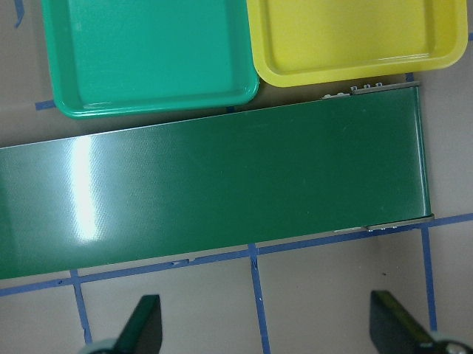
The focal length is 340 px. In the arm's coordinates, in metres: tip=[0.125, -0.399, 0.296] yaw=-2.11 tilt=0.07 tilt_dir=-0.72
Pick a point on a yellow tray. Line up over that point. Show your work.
Yellow tray: pixel (306, 40)
Spot straight below the gripper: (246, 218)
Gap right in the picture ≈ 0.083 m
Gap up in the picture ≈ 0.218 m
Picture right, in the arm's axes = (cos(yaw), sin(yaw)) = (cos(-2.11), sin(-2.11)) = (-0.513, -0.858)
Picture up, in the arm's axes = (-sin(yaw), cos(yaw)) = (0.858, -0.513)
Move = gap right × picture right + gap up × picture up = 0.083 × (-0.513, -0.858) + 0.218 × (0.858, -0.513) = (0.144, -0.183) m
New position = tip + move = (0.125, -0.399) + (0.144, -0.183) = (0.269, -0.582) m
Length of the move = √(0.144² + (-0.183)²) = 0.233 m
Lined up before moving (within 0.02 m)? 0.233 ≥ 0.02, so no
